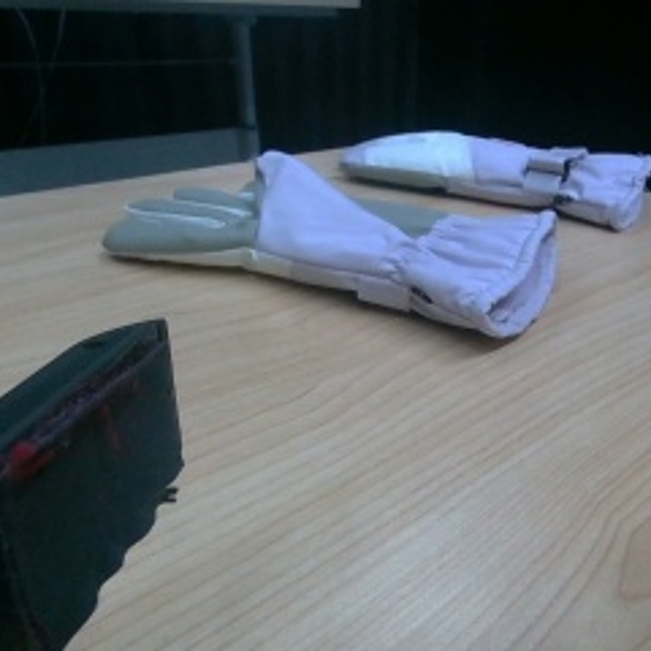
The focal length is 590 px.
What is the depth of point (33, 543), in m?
0.06
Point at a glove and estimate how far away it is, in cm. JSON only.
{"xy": [584, 183], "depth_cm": 41.4}
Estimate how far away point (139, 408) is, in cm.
8.0
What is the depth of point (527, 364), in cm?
25.4
